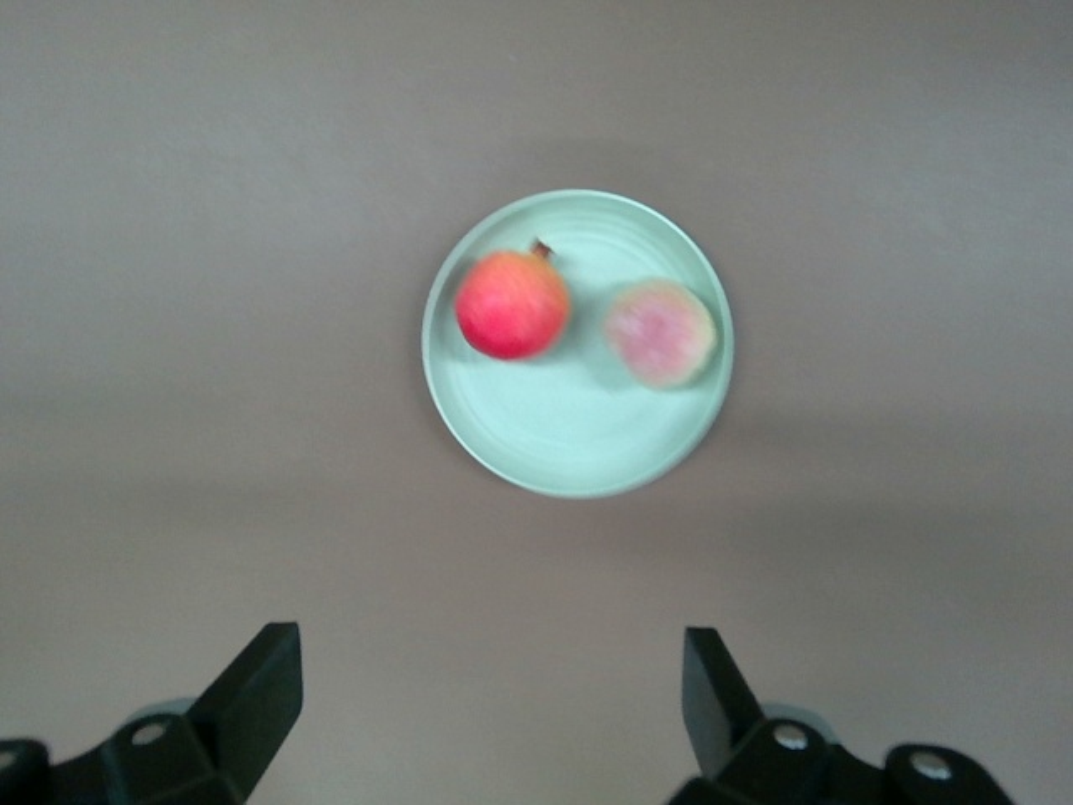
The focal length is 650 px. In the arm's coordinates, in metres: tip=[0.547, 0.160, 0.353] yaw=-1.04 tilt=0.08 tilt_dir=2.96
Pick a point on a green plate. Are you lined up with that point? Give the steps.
Green plate: pixel (560, 423)
Spot straight below the gripper: (545, 403)
Offset right in the image ≈ 0.011 m
Offset up in the image ≈ -0.016 m
Image right, in the arm's axes = (cos(yaw), sin(yaw)) = (cos(-1.04), sin(-1.04)) = (0.506, -0.862)
Image up, in the arm's axes = (-sin(yaw), cos(yaw)) = (0.862, 0.506)
Move = offset right × image right + offset up × image up = 0.011 × (0.506, -0.862) + (-0.016) × (0.862, 0.506) = (-0.008, -0.018) m
Target = tip + move = (0.547, 0.160) + (-0.008, -0.018) = (0.539, 0.142) m
Distance to move = √((-0.008)² + (-0.018)²) = 0.01970 m
Lined up (within 0.02 m)? 0.01970 < 0.02, so yes
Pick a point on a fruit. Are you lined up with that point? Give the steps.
Fruit: pixel (512, 302)
Spot straight below the gripper: (545, 403)
Offset right in the image ≈ -0.019 m
Offset up in the image ≈ 0.078 m
Image right, in the arm's axes = (cos(yaw), sin(yaw)) = (cos(-1.04), sin(-1.04)) = (0.506, -0.862)
Image up, in the arm's axes = (-sin(yaw), cos(yaw)) = (0.862, 0.506)
Move = offset right × image right + offset up × image up = -0.019 × (0.506, -0.862) + 0.078 × (0.862, 0.506) = (0.058, 0.056) m
Target = tip + move = (0.547, 0.160) + (0.058, 0.056) = (0.605, 0.216) m
Distance to move = √(0.058² + 0.056²) = 0.081 m
Lined up (within 0.02 m)? 0.081 ≥ 0.02, so no
